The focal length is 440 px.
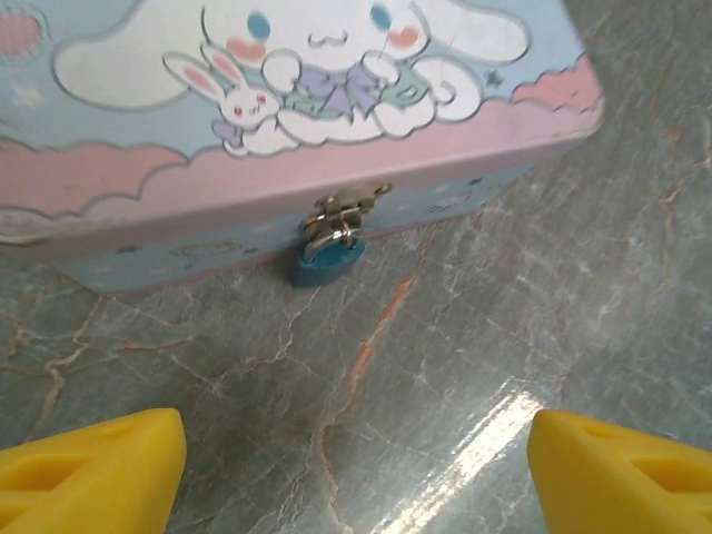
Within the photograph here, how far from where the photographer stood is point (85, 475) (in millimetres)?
64

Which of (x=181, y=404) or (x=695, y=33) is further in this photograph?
(x=695, y=33)

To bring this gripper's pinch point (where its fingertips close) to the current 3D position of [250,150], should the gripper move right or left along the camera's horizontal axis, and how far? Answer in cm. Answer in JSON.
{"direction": "left", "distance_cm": 2.5}

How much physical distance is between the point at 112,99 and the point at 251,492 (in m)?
0.129

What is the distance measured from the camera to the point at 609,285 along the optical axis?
211 mm

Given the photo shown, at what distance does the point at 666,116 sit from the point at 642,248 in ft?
0.295

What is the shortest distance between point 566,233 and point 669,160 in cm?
8.9

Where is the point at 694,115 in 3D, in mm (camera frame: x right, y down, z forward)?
(204, -90, 256)

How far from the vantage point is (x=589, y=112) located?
132 mm

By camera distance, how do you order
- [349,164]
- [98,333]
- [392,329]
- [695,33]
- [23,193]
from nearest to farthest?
[23,193] → [349,164] → [98,333] → [392,329] → [695,33]

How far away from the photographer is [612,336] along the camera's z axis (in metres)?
0.203

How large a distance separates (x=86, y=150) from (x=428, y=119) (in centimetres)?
8.3

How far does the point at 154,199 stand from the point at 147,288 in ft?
0.237

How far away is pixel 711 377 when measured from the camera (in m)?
0.211

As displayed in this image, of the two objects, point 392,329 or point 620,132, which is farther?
point 620,132

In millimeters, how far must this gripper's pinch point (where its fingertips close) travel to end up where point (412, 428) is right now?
85

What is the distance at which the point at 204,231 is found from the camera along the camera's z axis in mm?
114

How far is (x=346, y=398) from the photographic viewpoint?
0.548 ft

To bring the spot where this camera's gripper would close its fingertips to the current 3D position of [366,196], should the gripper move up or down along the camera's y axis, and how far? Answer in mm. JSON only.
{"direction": "up", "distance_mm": 55}

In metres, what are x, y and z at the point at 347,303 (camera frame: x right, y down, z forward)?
(-0.001, 0.014, 0.177)

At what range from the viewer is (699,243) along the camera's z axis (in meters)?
0.231

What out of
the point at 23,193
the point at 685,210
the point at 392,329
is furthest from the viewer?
the point at 685,210

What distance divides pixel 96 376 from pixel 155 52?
107mm

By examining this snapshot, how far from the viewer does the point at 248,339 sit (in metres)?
0.164

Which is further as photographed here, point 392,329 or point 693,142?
point 693,142

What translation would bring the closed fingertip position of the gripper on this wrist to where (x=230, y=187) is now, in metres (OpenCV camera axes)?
(-0.028, -0.053, 0.006)

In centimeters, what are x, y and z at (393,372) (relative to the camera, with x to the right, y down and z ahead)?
(1.7, 4.1, 17.4)
